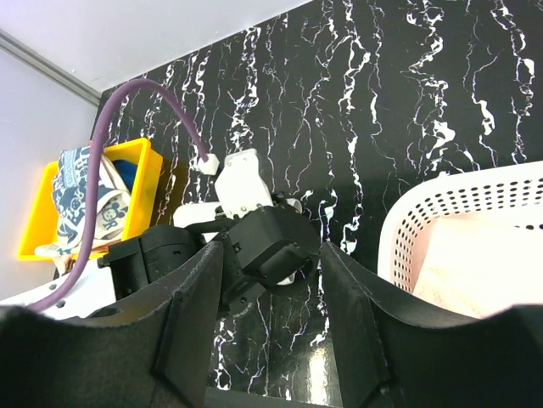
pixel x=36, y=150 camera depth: 0.822 meters.
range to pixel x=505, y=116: 0.417 meters.
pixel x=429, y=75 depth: 0.484 meters.
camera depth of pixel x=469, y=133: 0.431 meters.
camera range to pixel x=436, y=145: 0.447 meters.
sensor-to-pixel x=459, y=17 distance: 0.490 meters.
